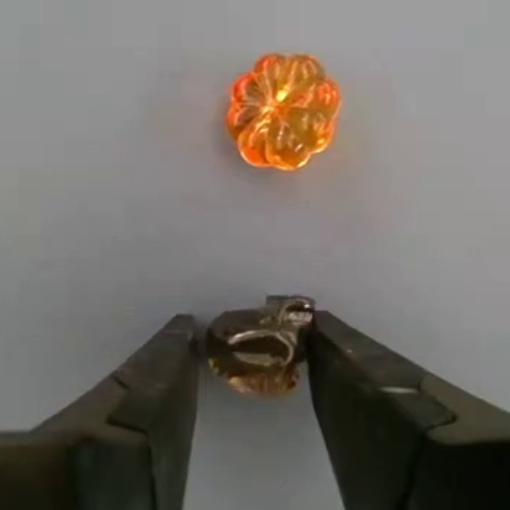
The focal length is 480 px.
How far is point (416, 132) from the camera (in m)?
0.103
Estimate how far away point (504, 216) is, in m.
0.105
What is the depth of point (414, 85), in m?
0.102
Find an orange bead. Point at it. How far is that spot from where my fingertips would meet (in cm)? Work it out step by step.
Where the fingertips would meet: at (245, 344), depth ≈ 10.9 cm
Orange bead: at (282, 115), depth ≈ 9.0 cm
Forward = object depth - fingertip depth = 9.0 - 10.9 = -1.9 cm
Right of the fingertips ≈ 0.5 cm
Down from the fingertips ≈ -4.7 cm
Straight-line distance = sqrt(forward^2 + right^2 + down^2) = sqrt((-1.9)^2 + 0.5^2 + (-4.7)^2) = 5.1 cm
